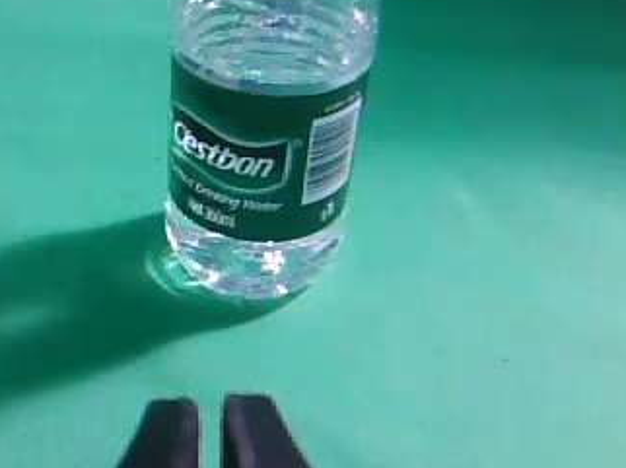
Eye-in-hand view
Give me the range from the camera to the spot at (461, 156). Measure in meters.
0.388
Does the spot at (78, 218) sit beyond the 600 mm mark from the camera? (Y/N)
N
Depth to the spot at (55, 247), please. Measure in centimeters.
32.8
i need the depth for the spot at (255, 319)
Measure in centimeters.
31.2
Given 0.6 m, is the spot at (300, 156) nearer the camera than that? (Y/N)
Y
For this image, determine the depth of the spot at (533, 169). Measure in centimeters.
38.4
